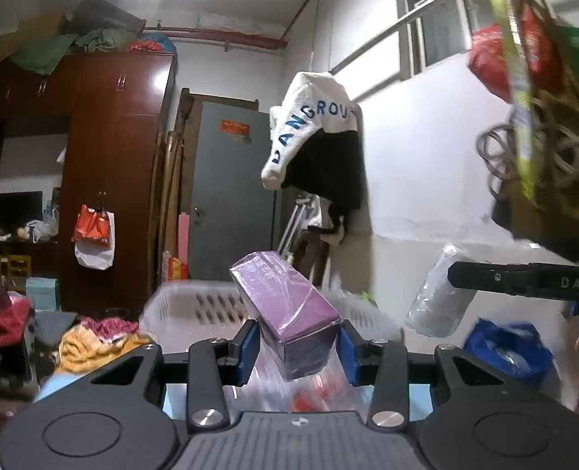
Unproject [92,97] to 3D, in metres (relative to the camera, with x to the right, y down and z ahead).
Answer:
(-1.574, -1.136, 1.898)

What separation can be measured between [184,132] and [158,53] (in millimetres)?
820

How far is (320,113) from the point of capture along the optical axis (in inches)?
52.56

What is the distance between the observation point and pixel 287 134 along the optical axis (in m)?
1.214

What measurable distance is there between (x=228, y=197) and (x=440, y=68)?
2.065 metres

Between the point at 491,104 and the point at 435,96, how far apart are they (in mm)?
265

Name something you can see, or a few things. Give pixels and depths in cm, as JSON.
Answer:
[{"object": "white slatted basket", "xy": [207, 307], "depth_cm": 43.5}, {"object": "purple box", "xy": [285, 307], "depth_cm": 14.0}]

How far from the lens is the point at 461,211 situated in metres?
0.852

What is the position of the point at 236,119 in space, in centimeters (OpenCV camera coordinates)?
(-48.3, -105.2, 262.1)

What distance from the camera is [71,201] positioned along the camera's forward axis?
1908 mm

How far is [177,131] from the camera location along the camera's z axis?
2.627 meters

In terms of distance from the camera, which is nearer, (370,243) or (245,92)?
(370,243)

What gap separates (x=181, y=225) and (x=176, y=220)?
64 millimetres

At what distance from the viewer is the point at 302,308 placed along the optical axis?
5.45 inches

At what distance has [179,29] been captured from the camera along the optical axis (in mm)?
2432

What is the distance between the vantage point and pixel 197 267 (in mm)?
2572

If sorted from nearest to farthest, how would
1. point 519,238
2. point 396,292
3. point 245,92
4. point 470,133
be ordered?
point 519,238
point 470,133
point 396,292
point 245,92

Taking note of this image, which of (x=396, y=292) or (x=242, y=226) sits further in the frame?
(x=242, y=226)
